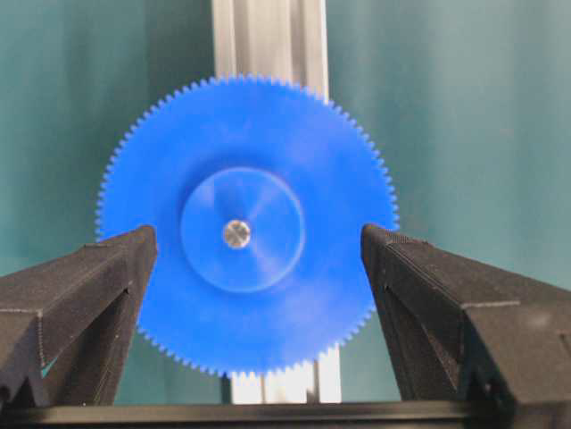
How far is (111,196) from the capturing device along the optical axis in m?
0.280

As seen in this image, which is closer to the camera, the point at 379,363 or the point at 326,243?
the point at 326,243

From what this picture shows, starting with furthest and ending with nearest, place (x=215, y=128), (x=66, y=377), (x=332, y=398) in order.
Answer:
(x=332, y=398) > (x=215, y=128) > (x=66, y=377)

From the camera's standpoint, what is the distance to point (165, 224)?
282 millimetres

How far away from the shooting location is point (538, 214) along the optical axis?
331 mm

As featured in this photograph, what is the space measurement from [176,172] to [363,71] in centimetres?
12.9

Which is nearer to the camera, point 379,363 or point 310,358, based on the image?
point 310,358

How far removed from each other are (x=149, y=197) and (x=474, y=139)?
7.40 inches

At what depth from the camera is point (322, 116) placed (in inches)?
10.96

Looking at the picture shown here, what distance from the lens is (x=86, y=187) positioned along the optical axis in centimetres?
34.1

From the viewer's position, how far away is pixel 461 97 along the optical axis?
0.329 m

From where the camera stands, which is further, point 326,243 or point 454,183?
point 454,183

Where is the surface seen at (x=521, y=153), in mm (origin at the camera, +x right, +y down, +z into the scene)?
(143, -33, 329)

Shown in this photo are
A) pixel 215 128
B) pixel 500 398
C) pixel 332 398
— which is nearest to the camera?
pixel 500 398

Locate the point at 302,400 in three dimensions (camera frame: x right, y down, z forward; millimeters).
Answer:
(15, 109, 326)

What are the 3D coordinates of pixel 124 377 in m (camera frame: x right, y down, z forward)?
(-0.093, 0.103, 0.349)

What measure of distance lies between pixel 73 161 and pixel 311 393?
19.6 cm

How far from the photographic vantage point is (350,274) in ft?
0.926

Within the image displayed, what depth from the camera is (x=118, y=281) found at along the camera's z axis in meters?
0.134

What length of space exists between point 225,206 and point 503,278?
7.17 inches

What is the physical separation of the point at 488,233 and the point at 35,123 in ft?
0.911

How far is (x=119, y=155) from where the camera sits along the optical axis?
0.279 m
